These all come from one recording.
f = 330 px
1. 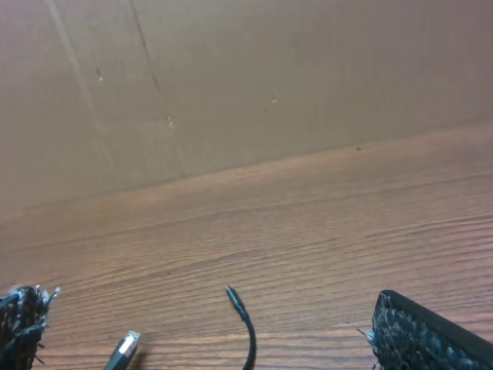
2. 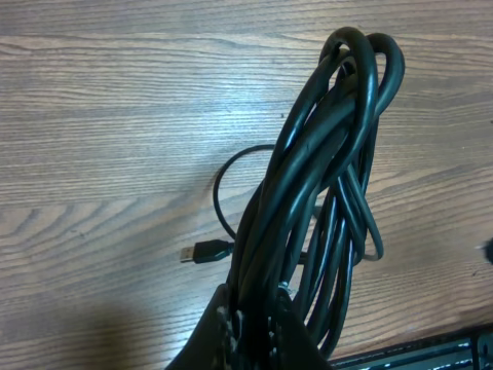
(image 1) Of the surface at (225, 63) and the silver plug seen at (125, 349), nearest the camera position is the silver plug seen at (125, 349).
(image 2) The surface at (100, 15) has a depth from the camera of 33.1cm.
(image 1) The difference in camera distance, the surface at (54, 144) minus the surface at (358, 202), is 17.7cm.
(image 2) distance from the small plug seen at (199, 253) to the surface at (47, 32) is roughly 25.8cm
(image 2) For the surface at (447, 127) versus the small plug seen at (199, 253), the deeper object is the surface at (447, 127).
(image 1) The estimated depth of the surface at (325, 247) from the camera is 38.6cm.
